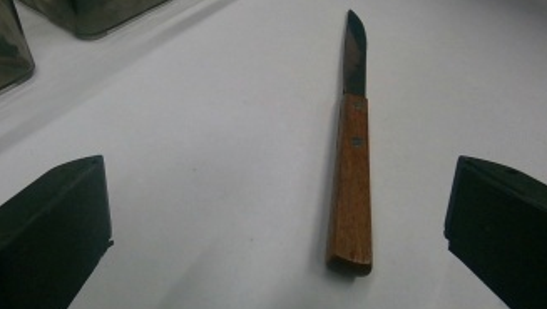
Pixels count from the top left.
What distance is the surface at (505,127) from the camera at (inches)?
8.6
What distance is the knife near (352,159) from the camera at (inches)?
6.4
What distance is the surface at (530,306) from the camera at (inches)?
2.7
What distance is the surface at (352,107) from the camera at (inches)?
7.3
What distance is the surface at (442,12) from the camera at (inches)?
11.8
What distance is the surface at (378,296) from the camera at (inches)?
5.4
